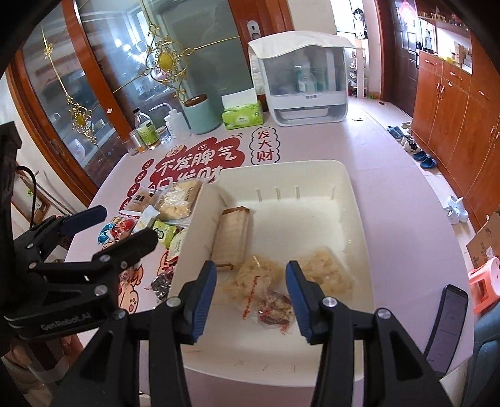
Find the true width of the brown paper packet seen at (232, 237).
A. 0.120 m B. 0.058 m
B. 0.058 m
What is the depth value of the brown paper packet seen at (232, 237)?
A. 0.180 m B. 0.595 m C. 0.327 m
C. 0.327 m
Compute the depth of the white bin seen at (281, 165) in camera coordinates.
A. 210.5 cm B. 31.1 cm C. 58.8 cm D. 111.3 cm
B. 31.1 cm
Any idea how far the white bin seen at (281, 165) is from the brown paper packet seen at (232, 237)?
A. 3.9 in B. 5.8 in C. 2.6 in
B. 5.8 in
